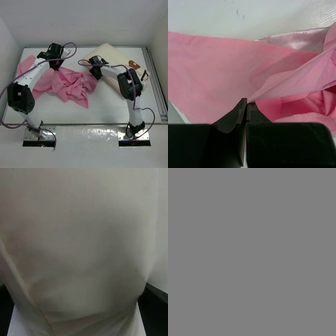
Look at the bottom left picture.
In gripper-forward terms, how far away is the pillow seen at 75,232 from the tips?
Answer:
0.3 inches.
